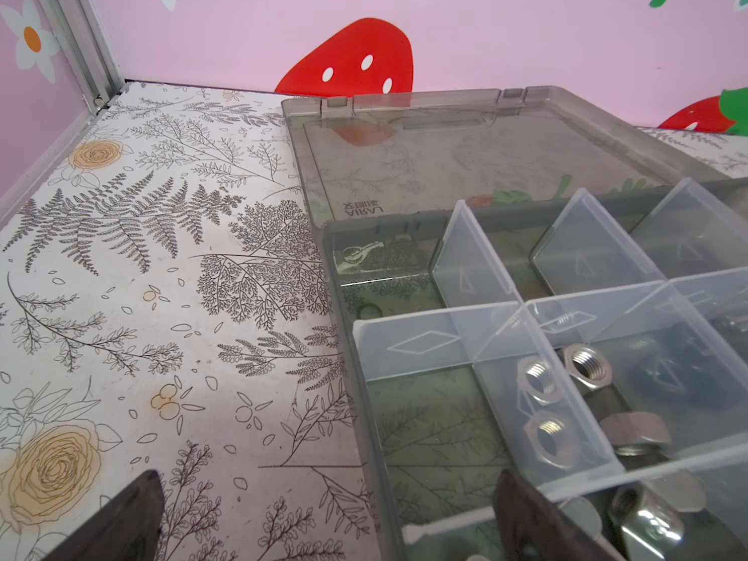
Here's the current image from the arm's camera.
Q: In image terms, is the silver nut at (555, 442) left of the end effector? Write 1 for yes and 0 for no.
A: 0
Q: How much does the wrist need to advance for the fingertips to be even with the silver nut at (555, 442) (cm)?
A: 2.8 centimetres.
